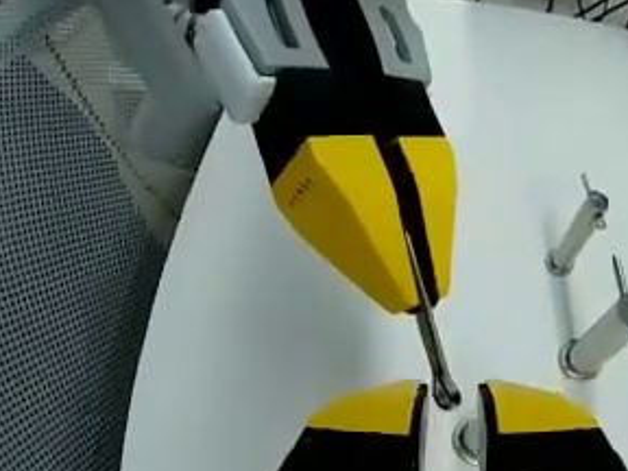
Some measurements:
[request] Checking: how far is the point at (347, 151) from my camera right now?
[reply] approx. 11.3 cm
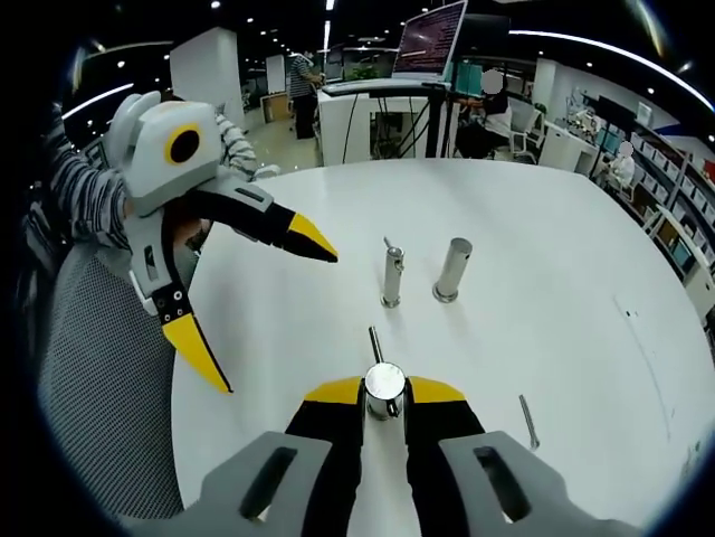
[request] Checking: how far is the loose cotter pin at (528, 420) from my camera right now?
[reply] approx. 13.7 cm
